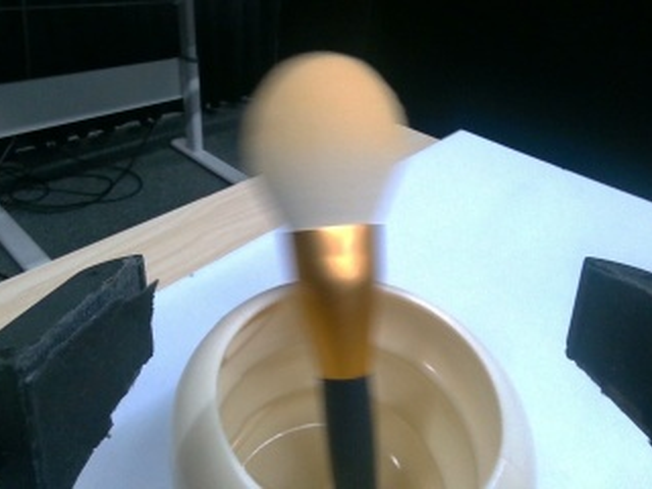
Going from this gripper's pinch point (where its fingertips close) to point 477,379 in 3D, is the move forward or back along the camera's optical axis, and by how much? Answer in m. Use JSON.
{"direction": "forward", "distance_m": 0.021}

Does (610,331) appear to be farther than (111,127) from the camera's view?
No

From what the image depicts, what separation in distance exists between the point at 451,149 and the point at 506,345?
0.902ft

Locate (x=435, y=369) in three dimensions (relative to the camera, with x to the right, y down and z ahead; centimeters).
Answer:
(3.8, 4.3, 15.3)

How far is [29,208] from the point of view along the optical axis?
1.45m

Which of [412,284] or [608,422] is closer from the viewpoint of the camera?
[608,422]

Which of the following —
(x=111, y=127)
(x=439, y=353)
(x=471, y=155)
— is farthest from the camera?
(x=111, y=127)

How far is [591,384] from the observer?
257 mm

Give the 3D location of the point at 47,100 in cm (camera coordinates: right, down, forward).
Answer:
(-88.6, -45.8, 138.6)

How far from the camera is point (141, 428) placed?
0.681 ft

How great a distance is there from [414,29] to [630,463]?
102.3 cm

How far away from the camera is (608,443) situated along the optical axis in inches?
8.98

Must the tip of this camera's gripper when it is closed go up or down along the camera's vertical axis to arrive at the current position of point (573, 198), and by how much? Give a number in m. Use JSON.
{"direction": "up", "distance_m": 0.052}

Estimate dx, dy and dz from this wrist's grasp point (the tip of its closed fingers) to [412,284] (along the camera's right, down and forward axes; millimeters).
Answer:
(52, 20, 197)

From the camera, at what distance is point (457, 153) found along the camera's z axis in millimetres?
483

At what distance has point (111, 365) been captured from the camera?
0.243ft

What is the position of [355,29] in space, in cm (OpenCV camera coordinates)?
(8.5, -62.4, 128.0)

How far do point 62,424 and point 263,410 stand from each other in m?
0.13

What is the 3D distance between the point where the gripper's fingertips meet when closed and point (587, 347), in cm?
5.2

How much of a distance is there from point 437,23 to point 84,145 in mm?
1495

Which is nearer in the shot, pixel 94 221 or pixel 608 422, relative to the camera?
pixel 608 422

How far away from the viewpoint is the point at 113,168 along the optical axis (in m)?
1.69

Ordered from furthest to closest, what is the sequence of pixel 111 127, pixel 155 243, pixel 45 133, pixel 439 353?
pixel 111 127 > pixel 45 133 > pixel 155 243 > pixel 439 353

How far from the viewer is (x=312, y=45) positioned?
137.1 cm

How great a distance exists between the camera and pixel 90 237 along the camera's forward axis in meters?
1.37

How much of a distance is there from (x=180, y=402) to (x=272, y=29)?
7.571 feet

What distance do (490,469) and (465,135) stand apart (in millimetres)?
468
